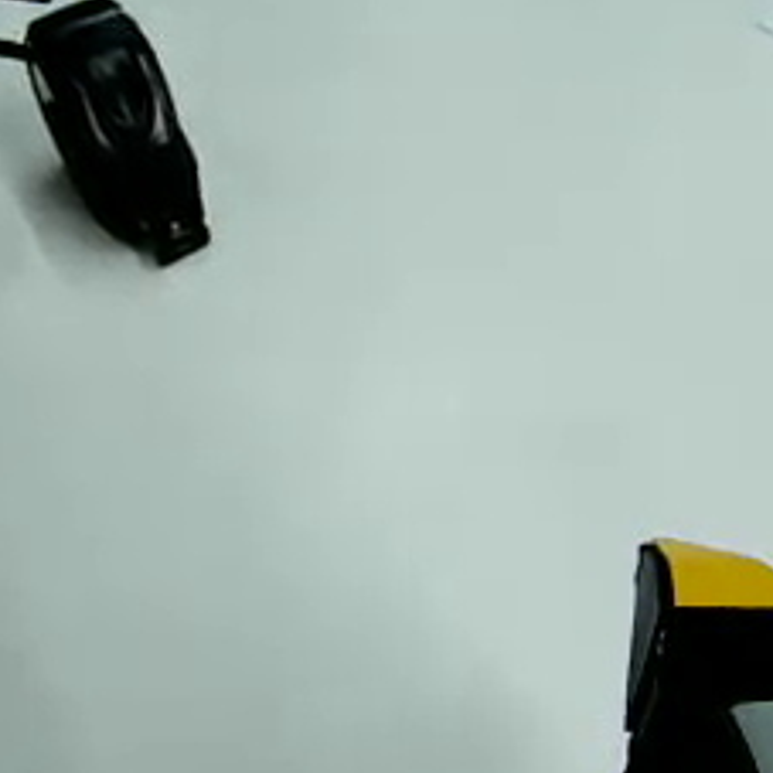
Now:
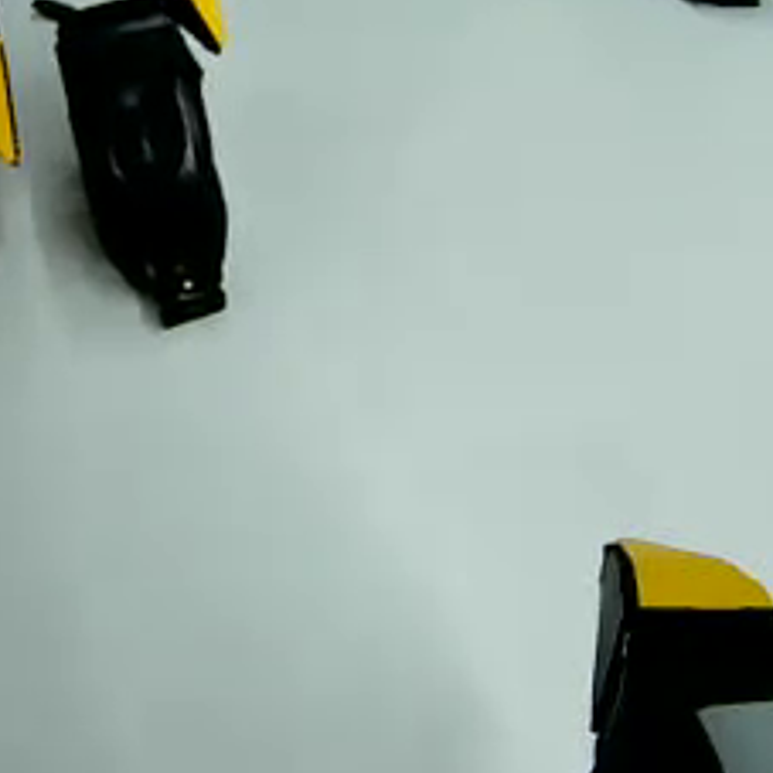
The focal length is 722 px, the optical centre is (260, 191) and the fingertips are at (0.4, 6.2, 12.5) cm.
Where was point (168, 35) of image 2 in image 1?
[120, 21]
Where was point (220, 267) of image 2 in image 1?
[201, 209]
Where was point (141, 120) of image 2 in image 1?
[118, 88]
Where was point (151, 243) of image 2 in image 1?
[137, 202]
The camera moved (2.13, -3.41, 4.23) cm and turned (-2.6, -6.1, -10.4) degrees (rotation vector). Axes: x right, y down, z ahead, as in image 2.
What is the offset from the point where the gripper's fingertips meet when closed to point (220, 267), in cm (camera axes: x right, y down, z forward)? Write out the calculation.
Match in image 1: (201, 209)
Lens distortion: small
Corrected for the turn = (201, 209) rotated by (2.6, 6.1, 10.4) degrees = (278, 172)
Shift in y = 172 − 267 = -95 px
Pixels from centre = 172 − 191 = -19 px
Depth = (focal length × move down − pixels from centre × move ahead) / shift = (722 × (-3.41) − (-19) × 4.23) / (-95) = (-2462.02 − (-80.37)) / (-95) = -2381.65 / (-95) = 25.1 cm
Right of the camera = (x − centre x) × depth / focal length = (220 − 260) × 25.1 / 722 = -1.4 cm
Down from the camera = (y − centre y) × depth / focal length = (267 − 191) × 25.1 / 722 = 2.6 cm
Offset = (right, down, depth) − fingertips = (-1.4, 2.6, 25.1) − (0.4, 6.2, 12.5) = (-1.8, -3.6, 12.6) cm
Would closing now pinch that exact spot? no
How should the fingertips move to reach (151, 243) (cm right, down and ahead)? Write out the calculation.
Match in image 1: (137, 202)
Lens distortion: small
Corrected for the turn = (137, 202) rotated by (2.6, 6.1, 10.4) degrees = (217, 154)
Shift in y = 154 − 243 = -89 px
Pixels from centre = 154 − 191 = -37 px
Depth = (focal length × move down − pixels from centre × move ahead) / shift = (722 × (-3.41) − (-37) × 4.23) / (-89) = (-2462.02 − (-156.51)) / (-89) = -2305.51 / (-89) = 25.9 cm
Right of the camera = (x − centre x) × depth / focal length = (151 − 260) × 25.9 / 722 = -3.9 cm
Down from the camera = (y − centre y) × depth / focal length = (243 − 191) × 25.9 / 722 = 1.9 cm
Offset = (right, down, depth) − fingertips = (-3.9, 1.9, 25.9) − (0.4, 6.2, 12.5) = (-4.3, -4.3, 13.4) cm
Would closing now pinch that exact spot? no
